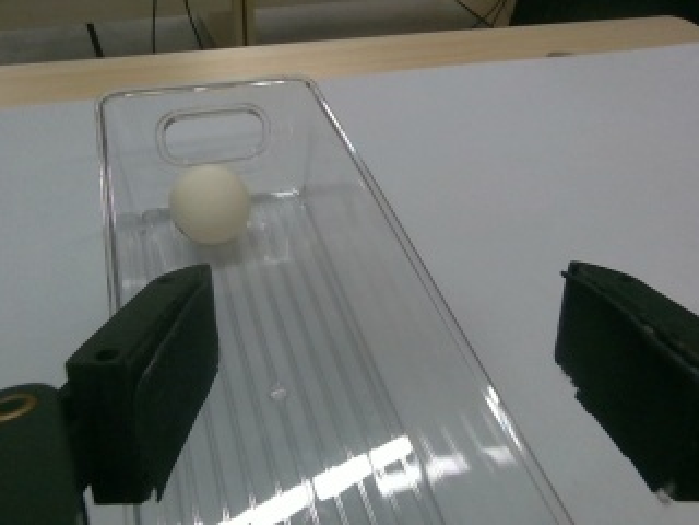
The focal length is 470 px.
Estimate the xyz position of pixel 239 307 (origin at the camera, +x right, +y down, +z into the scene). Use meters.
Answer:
(-0.054, 0.022, 0.229)

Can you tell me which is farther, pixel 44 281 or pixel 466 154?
pixel 466 154

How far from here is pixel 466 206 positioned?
294mm

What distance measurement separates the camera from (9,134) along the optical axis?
289 millimetres

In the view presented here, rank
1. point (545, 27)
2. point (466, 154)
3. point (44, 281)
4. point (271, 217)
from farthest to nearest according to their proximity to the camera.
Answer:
point (545, 27), point (466, 154), point (271, 217), point (44, 281)

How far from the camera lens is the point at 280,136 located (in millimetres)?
253

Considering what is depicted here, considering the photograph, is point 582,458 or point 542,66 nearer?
point 582,458

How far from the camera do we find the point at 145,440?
0.068 meters

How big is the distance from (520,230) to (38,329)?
10.30 inches

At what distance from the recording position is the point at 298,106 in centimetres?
24.0

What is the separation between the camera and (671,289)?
27.1cm

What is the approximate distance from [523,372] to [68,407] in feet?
0.668

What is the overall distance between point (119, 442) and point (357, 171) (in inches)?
5.91

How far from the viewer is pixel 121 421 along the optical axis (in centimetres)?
6.5

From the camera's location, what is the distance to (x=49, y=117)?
303 millimetres

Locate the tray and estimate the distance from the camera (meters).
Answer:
(315, 329), 0.227 meters

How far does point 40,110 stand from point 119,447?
1.057 feet

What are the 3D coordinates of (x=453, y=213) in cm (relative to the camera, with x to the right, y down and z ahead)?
(6.3, -3.0, 28.9)
